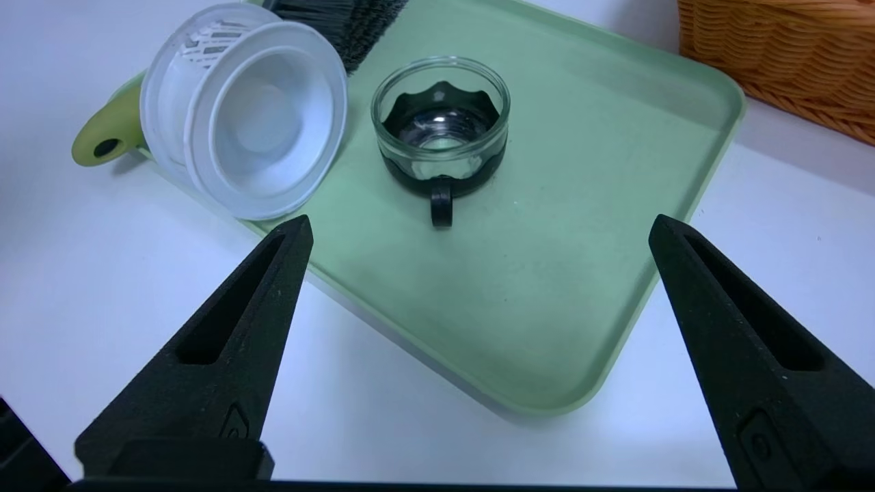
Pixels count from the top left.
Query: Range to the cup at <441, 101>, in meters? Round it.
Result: approximately 0.28 meters
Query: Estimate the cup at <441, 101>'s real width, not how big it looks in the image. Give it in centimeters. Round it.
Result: approximately 8 centimeters
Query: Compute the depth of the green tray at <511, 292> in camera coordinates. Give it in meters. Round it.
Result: approximately 0.24 meters
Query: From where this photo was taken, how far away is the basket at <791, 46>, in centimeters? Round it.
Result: approximately 25 centimeters
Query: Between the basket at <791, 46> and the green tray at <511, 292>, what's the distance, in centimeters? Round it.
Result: approximately 21 centimeters
